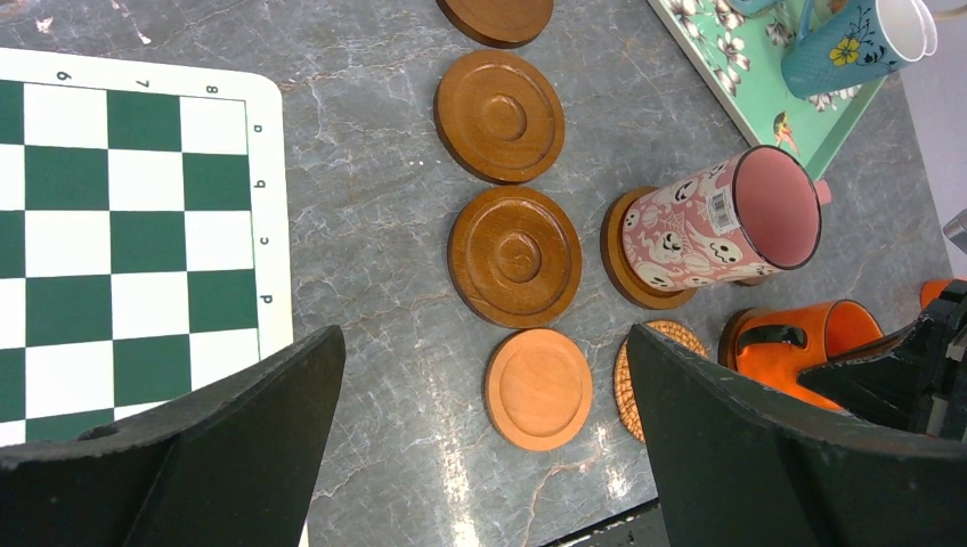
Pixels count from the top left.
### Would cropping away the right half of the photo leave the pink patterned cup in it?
no

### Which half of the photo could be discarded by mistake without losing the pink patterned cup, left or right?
left

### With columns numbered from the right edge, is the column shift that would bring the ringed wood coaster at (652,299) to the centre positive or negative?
positive

